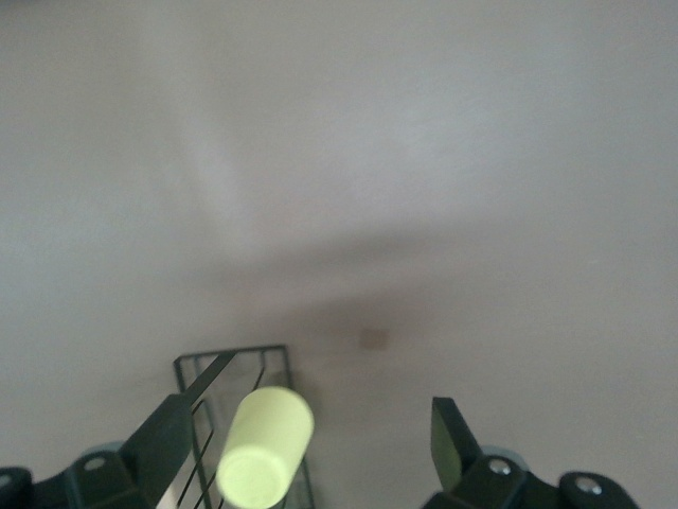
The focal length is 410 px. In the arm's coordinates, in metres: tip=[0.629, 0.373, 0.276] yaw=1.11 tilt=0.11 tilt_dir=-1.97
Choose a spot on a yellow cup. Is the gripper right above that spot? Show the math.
Yellow cup: at (265, 445)
Where the gripper would land: (358, 280)
Gap right in the picture ≈ -0.053 m
Gap up in the picture ≈ -0.083 m
Picture right, in the arm's axes = (cos(yaw), sin(yaw)) = (cos(1.11), sin(1.11)) = (0.445, 0.896)
Picture up, in the arm's axes = (-sin(yaw), cos(yaw)) = (-0.896, 0.445)
Move = gap right × picture right + gap up × picture up = -0.053 × (0.445, 0.896) + (-0.083) × (-0.896, 0.445) = (0.051, -0.084) m
Target = tip + move = (0.629, 0.373) + (0.051, -0.084) = (0.680, 0.289) m
Distance to move = √(0.051² + (-0.084)²) = 0.098 m
Lined up (within 0.02 m)? 0.098 ≥ 0.02, so no
